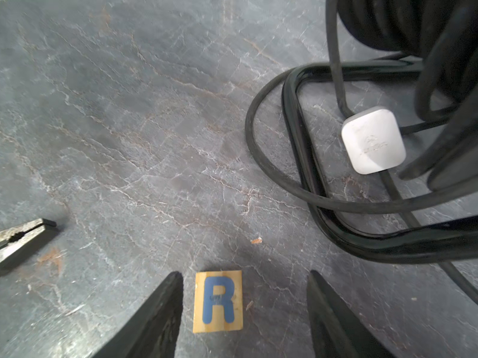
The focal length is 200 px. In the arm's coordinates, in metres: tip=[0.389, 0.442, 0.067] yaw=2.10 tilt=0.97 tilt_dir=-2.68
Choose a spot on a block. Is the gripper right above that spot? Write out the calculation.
Block: at (218, 305)
Where the gripper would land: (239, 288)
Error right in the image ~ -0.013 m
Error up in the image ~ -0.009 m
Image right, in the arm's axes = (cos(yaw), sin(yaw)) = (cos(2.10), sin(2.10)) = (-0.505, 0.863)
Image up, in the arm's axes = (-sin(yaw), cos(yaw)) = (-0.863, -0.505)
Move = error right * image right + error up * image up = -0.013 * (-0.505, 0.863) + (-0.009) * (-0.863, -0.505) = (0.014, -0.007) m
Target = tip + move = (0.389, 0.442) + (0.014, -0.007) = (0.403, 0.435) m
Distance to move = sqrt(0.014**2 + (-0.007)**2) = 0.016 m
Lined up (within 0.02 m)? 0.016 < 0.02, so yes
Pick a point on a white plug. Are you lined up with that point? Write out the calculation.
White plug: at (370, 129)
Where the gripper would land: (239, 288)
Error right in the image ~ 0.104 m
Error up in the image ~ 0.109 m
Image right, in the arm's axes = (cos(yaw), sin(yaw)) = (cos(2.10), sin(2.10)) = (-0.505, 0.863)
Image up, in the arm's axes = (-sin(yaw), cos(yaw)) = (-0.863, -0.505)
Move = error right * image right + error up * image up = 0.104 * (-0.505, 0.863) + 0.109 * (-0.863, -0.505) = (-0.147, 0.035) m
Target = tip + move = (0.389, 0.442) + (-0.147, 0.035) = (0.242, 0.477) m
Distance to move = sqrt((-0.147)**2 + 0.035**2) = 0.151 m
Lined up (within 0.02 m)? 0.151 >= 0.02, so no
